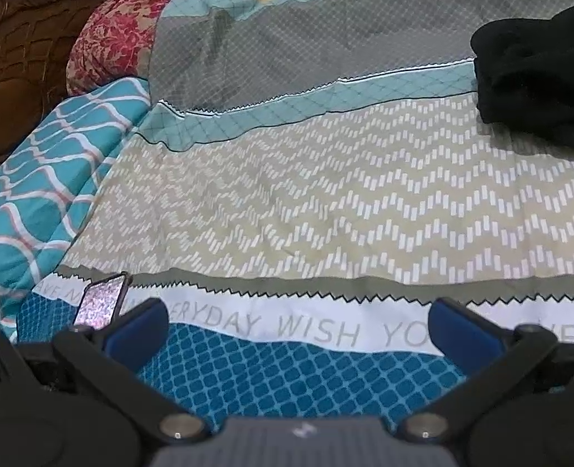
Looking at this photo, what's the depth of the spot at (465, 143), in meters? 0.372
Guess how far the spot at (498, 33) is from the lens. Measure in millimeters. 366
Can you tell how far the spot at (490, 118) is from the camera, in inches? 13.6
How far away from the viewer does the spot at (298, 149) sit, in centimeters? 49.0
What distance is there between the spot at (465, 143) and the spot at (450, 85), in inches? 5.0
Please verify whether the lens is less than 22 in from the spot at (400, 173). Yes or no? yes
